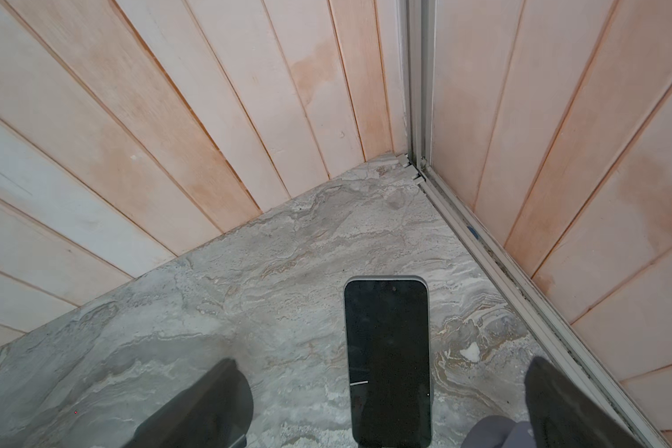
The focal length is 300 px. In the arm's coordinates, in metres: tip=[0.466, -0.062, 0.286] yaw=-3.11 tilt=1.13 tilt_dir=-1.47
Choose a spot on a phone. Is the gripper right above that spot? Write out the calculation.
Phone: pixel (385, 301)
Going straight down, the gripper lands at: (414, 420)
Error right in the picture ≈ -0.015 m
Error up in the picture ≈ 0.073 m
Picture right, in the arm's axes = (cos(yaw), sin(yaw)) = (cos(-3.11), sin(-3.11)) = (-1.000, -0.032)
Picture up, in the arm's axes = (-sin(yaw), cos(yaw)) = (0.032, -1.000)
Move = error right · picture right + error up · picture up = -0.015 · (-1.000, -0.032) + 0.073 · (0.032, -1.000) = (0.017, -0.073) m
Goal = tip + move = (0.466, -0.062) + (0.017, -0.073) = (0.483, -0.135) m
Distance to move = √(0.017² + (-0.073)²) = 0.075 m
Lined up (within 0.02 m)? 0.075 ≥ 0.02, so no
